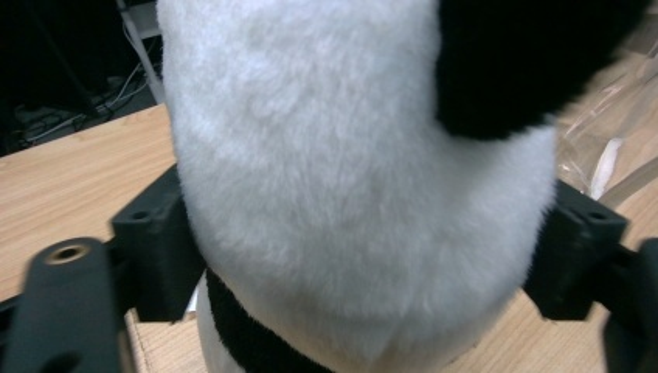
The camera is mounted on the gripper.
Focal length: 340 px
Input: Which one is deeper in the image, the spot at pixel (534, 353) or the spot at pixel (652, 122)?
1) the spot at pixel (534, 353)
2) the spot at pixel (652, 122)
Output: 2)
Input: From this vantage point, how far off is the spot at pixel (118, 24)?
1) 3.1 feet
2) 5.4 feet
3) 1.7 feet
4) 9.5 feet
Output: 2)
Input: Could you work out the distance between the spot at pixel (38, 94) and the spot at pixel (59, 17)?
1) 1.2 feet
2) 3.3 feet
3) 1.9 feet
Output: 1)
